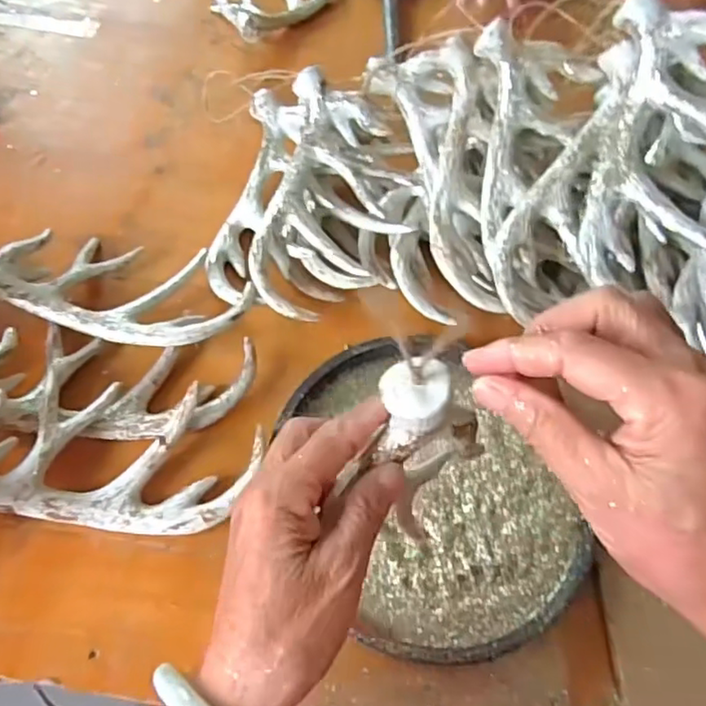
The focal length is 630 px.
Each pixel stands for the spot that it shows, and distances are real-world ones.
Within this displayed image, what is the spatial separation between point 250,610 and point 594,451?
5.76 inches

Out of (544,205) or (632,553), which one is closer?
(632,553)

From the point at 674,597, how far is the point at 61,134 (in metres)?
0.672

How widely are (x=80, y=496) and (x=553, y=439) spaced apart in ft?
1.105

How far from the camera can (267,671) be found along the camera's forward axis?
24.3cm

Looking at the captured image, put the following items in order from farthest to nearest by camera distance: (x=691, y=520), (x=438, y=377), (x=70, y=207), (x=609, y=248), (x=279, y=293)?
(x=70, y=207) > (x=279, y=293) > (x=609, y=248) > (x=438, y=377) > (x=691, y=520)

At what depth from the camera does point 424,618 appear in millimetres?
432

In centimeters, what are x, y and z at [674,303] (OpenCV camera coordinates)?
(23.6, -3.7, 47.3)

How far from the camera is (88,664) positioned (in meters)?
0.404

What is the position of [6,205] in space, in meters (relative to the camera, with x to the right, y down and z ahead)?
(-0.339, -0.144, 0.593)

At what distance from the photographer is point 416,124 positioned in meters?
0.565

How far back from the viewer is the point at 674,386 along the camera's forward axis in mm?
220

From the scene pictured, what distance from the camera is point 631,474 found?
231 millimetres

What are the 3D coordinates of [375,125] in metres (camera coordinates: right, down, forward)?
(0.020, -0.205, 0.556)

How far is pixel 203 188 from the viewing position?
62.9 cm

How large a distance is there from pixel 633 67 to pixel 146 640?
1.759 feet

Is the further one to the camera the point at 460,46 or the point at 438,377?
the point at 460,46

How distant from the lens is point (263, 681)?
24.3cm

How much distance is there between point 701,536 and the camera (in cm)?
22.1

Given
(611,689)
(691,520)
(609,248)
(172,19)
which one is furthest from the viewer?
(172,19)

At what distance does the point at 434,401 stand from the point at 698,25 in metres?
0.367

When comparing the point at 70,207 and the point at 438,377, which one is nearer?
the point at 438,377

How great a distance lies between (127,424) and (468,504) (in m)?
0.262
